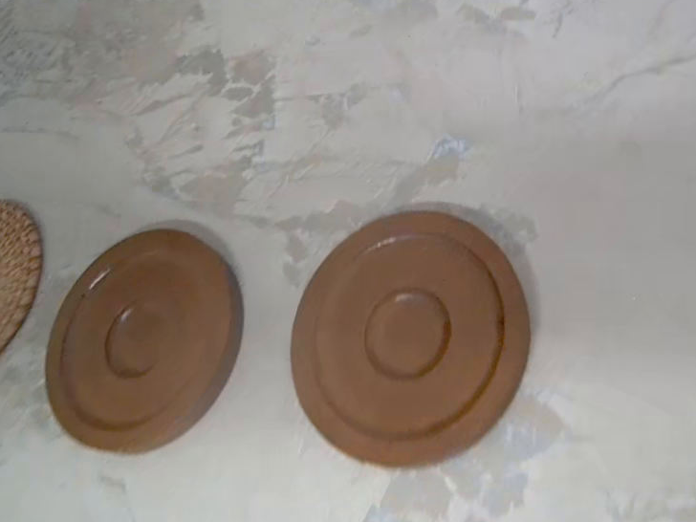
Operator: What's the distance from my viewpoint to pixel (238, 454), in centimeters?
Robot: 30.9cm
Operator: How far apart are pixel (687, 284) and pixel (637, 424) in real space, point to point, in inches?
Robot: 2.3in
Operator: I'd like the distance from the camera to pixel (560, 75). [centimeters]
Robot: 31.2cm
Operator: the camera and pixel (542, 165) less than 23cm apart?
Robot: no
